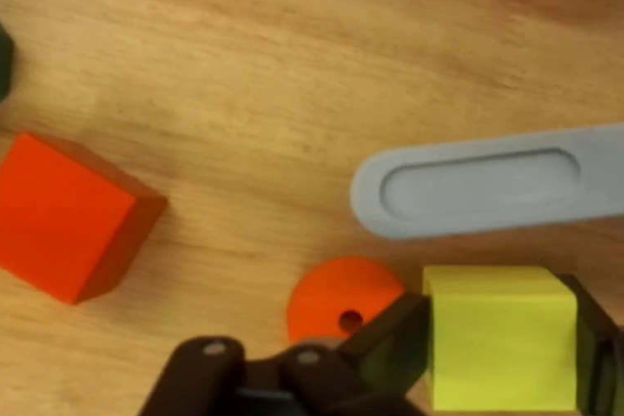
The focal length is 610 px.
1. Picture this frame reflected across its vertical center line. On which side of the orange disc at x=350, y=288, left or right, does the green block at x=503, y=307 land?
Left
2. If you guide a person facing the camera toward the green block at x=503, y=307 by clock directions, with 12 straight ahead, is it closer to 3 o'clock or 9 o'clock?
9 o'clock
